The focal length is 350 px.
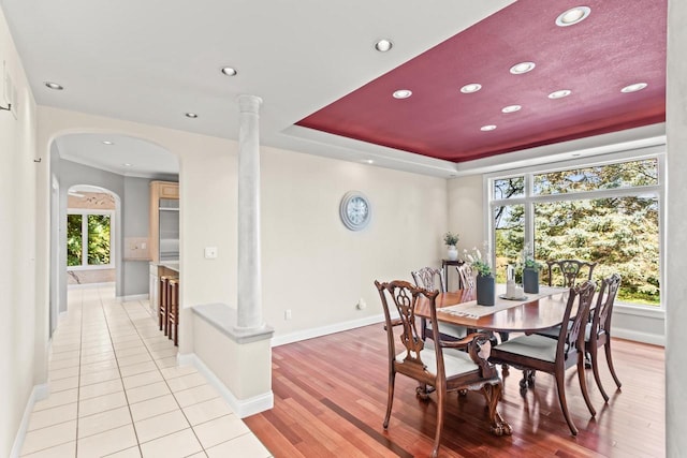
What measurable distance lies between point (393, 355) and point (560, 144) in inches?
152

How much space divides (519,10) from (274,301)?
12.0ft

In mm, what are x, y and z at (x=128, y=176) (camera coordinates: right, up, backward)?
(-4386, 1072, -7191)

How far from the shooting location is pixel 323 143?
4273 millimetres

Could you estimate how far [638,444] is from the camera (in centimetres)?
230

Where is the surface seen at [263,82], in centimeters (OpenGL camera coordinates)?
(-59, 109, -262)

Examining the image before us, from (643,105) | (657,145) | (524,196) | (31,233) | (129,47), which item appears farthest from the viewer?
(524,196)

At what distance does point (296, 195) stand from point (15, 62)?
284cm

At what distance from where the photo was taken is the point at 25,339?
254 cm

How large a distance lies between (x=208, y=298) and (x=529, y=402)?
3173 millimetres

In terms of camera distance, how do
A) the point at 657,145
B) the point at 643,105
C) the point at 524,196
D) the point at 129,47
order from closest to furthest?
the point at 129,47, the point at 643,105, the point at 657,145, the point at 524,196

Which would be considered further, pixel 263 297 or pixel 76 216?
pixel 76 216

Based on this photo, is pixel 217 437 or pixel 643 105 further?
pixel 643 105

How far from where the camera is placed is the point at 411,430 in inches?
97.1

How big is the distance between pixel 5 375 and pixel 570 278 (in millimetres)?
4887

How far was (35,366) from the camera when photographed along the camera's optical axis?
9.63 ft

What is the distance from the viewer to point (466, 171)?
596 centimetres

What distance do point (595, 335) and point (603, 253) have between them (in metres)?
2.63

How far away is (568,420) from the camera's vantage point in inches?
94.3

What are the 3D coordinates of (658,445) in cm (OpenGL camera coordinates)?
(203, -140, -228)

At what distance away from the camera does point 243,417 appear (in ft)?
8.74

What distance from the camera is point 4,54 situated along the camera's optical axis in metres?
1.86
